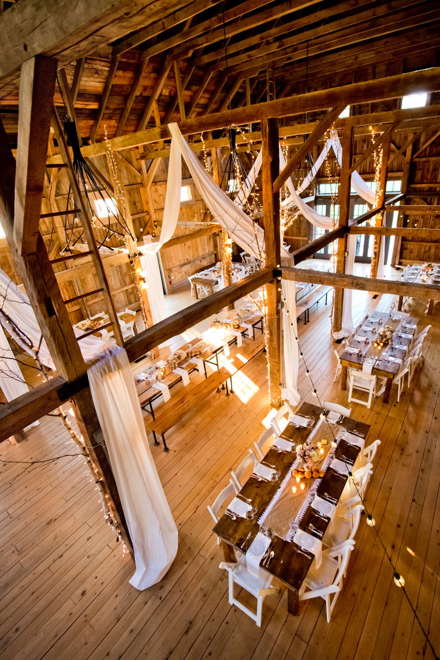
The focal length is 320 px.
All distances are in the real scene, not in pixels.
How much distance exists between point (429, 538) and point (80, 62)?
27.4ft

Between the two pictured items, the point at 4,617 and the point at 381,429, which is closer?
the point at 4,617

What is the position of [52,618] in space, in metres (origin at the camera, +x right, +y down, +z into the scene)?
(-1.83, 3.15, 3.49)

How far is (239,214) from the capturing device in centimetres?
436

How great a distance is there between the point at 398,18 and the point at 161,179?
7.27m

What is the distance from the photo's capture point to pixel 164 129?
14.9 ft

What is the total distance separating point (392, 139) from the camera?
1055 centimetres

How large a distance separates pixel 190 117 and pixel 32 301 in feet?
25.4

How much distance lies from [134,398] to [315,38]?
25.8ft

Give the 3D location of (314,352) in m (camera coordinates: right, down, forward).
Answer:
(2.27, 0.53, 7.63)

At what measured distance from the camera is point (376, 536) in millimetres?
3861

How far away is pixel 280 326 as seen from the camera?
5.46m

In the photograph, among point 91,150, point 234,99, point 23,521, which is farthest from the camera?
point 234,99

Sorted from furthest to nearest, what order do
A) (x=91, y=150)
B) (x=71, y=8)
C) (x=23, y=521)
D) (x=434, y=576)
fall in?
1. (x=91, y=150)
2. (x=23, y=521)
3. (x=434, y=576)
4. (x=71, y=8)

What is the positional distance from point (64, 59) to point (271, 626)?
4.72 metres

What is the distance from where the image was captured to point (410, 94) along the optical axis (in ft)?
10.1

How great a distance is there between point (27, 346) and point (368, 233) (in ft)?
22.0

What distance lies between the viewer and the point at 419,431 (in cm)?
521

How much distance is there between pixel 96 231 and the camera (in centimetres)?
915

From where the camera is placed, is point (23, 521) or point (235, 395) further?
point (235, 395)

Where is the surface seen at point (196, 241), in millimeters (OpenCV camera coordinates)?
(-937, -3513, 12711)

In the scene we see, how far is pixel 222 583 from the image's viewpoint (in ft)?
11.8

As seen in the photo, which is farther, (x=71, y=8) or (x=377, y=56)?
(x=377, y=56)
